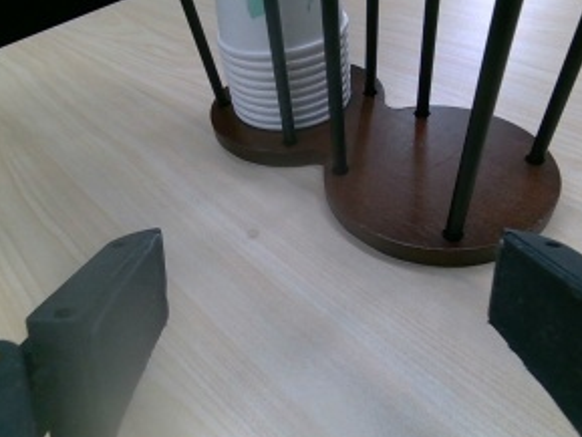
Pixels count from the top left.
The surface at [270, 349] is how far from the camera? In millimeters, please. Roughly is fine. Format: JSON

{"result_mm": 164}

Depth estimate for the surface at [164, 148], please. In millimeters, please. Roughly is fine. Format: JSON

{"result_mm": 271}

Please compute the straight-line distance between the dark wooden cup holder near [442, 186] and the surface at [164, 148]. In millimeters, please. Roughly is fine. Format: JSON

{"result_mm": 166}

